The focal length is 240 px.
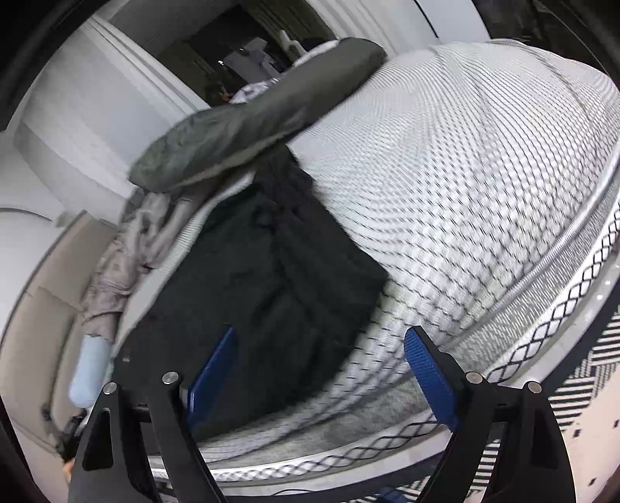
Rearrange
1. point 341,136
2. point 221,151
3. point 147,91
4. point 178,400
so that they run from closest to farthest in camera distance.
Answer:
point 178,400 → point 341,136 → point 221,151 → point 147,91

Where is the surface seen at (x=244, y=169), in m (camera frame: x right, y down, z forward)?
(-0.222, -0.285, 0.682)

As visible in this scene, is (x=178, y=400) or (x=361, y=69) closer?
(x=178, y=400)

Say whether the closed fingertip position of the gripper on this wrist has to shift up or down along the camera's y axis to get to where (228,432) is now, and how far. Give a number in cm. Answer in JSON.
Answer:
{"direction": "down", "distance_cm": 13.6}

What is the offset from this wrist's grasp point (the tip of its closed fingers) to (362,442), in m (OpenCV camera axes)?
(0.033, 0.098, 0.006)

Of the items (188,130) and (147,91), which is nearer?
(188,130)

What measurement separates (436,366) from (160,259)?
3.052 feet

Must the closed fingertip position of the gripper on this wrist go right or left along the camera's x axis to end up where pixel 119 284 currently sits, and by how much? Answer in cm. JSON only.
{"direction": "left", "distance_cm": 89.2}

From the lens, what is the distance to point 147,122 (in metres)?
1.366

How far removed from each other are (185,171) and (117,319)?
2.769 ft

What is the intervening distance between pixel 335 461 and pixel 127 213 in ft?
4.661

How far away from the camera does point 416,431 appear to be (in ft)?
0.394

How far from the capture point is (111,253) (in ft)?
2.990

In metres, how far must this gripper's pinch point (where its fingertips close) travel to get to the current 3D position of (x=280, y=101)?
0.547

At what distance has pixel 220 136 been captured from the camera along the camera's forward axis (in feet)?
1.684

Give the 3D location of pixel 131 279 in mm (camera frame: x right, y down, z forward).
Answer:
(-802, 84, 810)

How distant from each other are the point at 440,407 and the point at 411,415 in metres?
0.089

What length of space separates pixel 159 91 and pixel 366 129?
6.425ft

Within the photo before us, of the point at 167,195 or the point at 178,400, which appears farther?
the point at 167,195

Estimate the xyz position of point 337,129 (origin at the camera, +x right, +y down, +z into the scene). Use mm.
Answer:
(44, -263, 423)

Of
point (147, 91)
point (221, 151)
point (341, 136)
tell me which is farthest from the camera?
point (147, 91)

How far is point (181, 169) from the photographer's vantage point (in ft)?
1.911

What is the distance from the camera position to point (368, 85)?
49.2cm

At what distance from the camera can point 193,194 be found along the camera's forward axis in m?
0.725

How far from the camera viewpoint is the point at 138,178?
0.756 meters

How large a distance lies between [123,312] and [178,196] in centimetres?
63.7

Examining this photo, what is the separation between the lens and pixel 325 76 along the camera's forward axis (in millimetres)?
472
